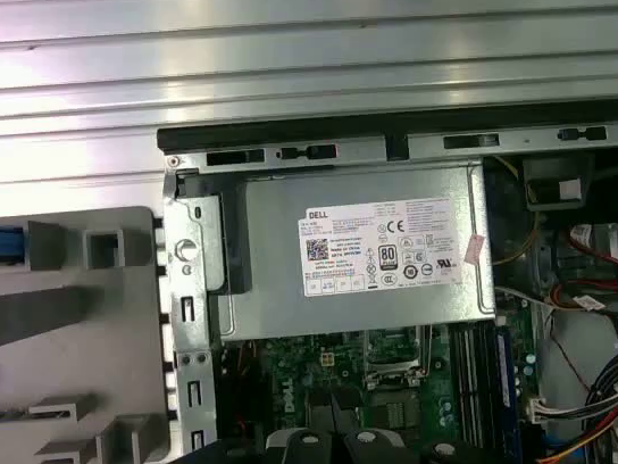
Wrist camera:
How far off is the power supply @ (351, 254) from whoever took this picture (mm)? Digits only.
220
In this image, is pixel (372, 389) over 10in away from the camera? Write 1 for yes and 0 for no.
1
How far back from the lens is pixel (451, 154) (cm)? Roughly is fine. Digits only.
22
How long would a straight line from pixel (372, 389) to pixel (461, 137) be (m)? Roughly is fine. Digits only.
0.22
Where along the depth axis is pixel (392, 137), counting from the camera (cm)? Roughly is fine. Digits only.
21
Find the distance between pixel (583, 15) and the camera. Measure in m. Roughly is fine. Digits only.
0.40
